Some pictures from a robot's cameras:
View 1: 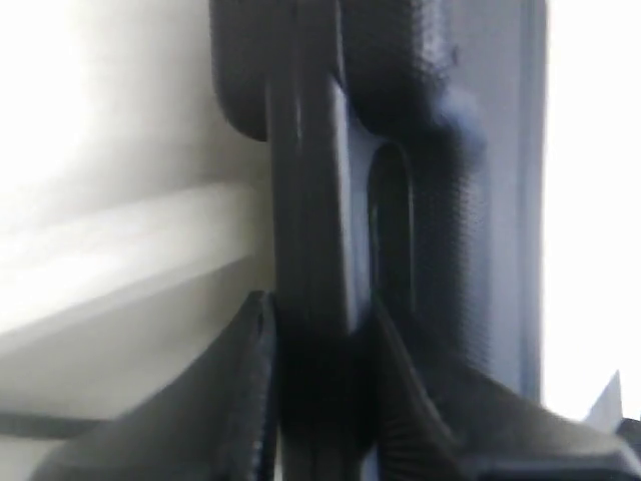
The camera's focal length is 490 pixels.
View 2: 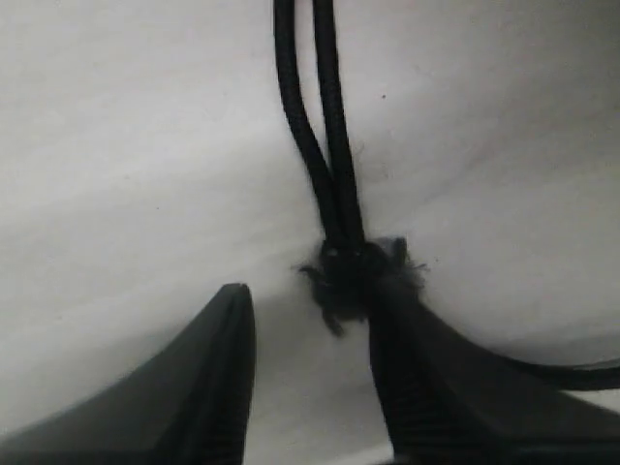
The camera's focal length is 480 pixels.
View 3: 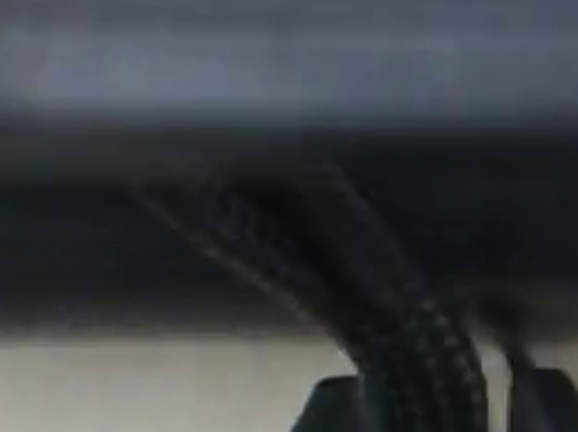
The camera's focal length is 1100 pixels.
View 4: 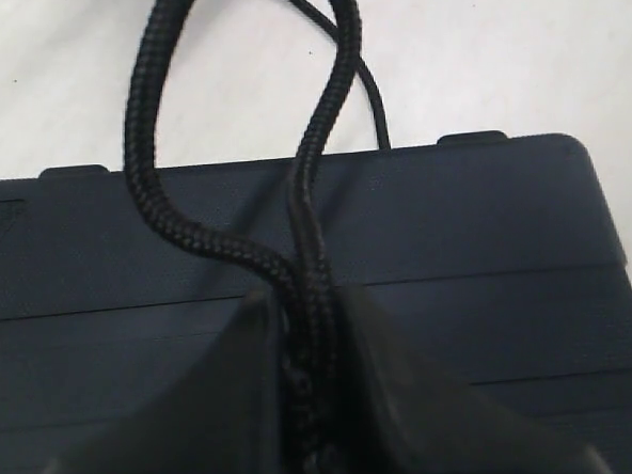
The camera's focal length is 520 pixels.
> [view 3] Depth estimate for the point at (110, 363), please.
about 0.286 m
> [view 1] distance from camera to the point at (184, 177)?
about 0.188 m
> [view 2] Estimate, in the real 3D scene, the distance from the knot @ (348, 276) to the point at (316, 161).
about 0.041 m
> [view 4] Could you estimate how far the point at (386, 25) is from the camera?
about 0.325 m
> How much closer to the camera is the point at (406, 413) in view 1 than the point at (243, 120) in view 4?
0.219 m
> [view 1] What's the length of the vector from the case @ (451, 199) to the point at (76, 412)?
about 0.139 m
